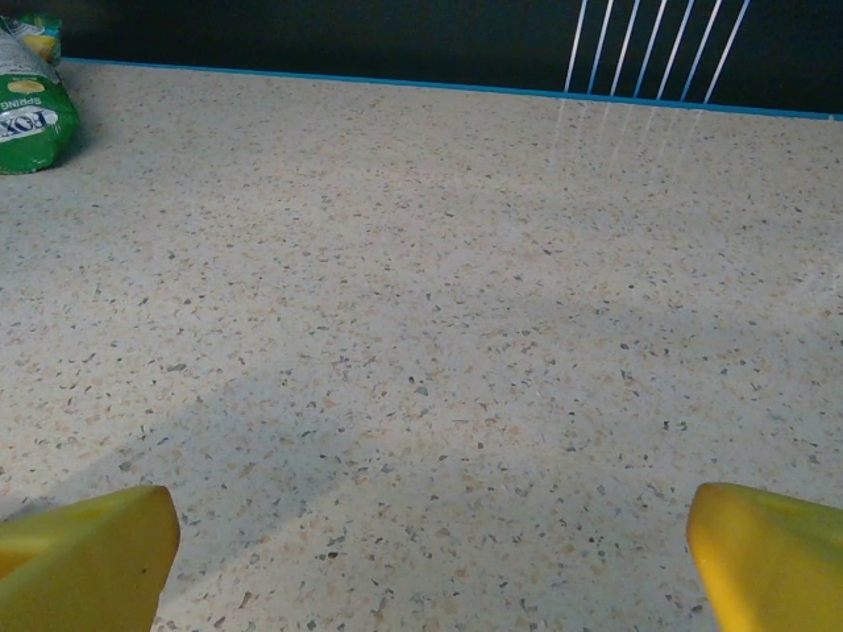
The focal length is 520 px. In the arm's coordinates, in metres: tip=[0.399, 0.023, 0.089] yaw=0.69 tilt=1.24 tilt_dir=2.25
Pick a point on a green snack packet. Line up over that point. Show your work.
Green snack packet: at (29, 105)
Going straight down, the gripper lands at: (421, 628)
Gap right in the picture ≈ -0.239 m
Gap up in the picture ≈ 0.267 m
Picture right, in the arm's axes = (cos(yaw), sin(yaw)) = (cos(0.69), sin(0.69)) = (0.771, 0.637)
Picture up, in the arm's axes = (-sin(yaw), cos(yaw)) = (-0.637, 0.771)
Move = gap right × picture right + gap up × picture up = -0.239 × (0.771, 0.637) + 0.267 × (-0.637, 0.771) = (-0.354, 0.054) m
Target = tip + move = (0.399, 0.023) + (-0.354, 0.054) = (0.045, 0.077) m
Distance to move = √((-0.354)² + 0.054²) = 0.358 m
Lined up before the move (within 0.02 m)? 0.358 ≥ 0.02, so no
